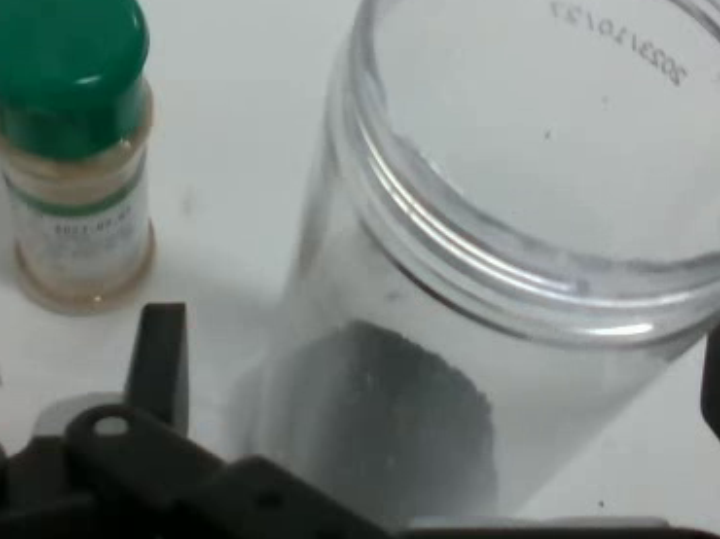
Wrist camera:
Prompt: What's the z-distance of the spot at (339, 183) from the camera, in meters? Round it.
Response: 0.16 m

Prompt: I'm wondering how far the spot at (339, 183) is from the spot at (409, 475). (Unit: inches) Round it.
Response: 3 in

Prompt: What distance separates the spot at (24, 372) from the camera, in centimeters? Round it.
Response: 30 cm

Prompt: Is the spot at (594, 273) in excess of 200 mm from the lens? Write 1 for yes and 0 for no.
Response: 0

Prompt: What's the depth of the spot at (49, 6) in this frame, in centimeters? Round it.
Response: 23 cm

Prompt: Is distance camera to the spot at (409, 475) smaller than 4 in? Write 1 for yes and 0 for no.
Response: 0

